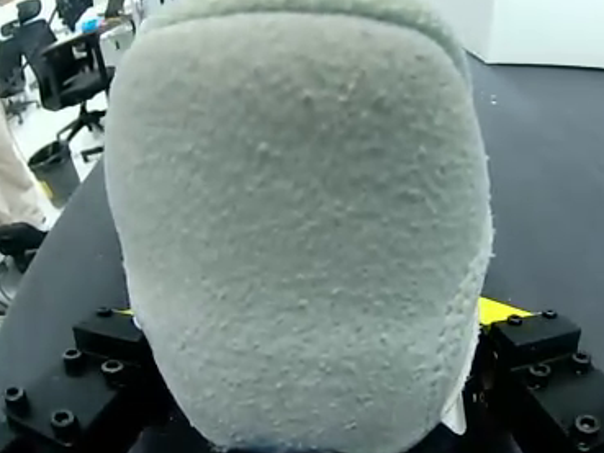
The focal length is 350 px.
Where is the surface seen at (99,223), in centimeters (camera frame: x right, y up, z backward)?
(-13.0, -0.2, -19.5)

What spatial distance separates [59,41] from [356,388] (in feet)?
6.932

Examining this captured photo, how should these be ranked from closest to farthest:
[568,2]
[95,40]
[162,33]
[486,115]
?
[162,33]
[486,115]
[568,2]
[95,40]

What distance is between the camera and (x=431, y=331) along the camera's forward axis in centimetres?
5.4

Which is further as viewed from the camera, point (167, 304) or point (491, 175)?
point (491, 175)

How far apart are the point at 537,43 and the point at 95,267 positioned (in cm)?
50.3

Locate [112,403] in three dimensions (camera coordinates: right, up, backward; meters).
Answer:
(-0.039, -0.038, -0.057)

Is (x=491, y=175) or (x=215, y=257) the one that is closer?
(x=215, y=257)

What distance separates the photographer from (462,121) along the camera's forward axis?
4.7 cm

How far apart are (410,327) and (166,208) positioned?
44 millimetres

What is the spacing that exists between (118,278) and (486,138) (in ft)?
0.829

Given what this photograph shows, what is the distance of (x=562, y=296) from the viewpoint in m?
0.120

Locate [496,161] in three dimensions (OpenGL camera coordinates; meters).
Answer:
(0.128, 0.040, -0.199)

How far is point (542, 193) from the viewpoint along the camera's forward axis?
0.169 metres

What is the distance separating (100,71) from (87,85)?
15.5 centimetres

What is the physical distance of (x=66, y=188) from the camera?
1486 mm

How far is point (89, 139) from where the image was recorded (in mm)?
1999

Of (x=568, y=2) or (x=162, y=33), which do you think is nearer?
(x=162, y=33)

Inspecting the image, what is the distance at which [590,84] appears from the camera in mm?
292

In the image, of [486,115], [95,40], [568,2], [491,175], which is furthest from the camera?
[95,40]

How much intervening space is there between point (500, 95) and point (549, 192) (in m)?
0.152

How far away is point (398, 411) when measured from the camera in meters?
0.056

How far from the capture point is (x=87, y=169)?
5.790 feet
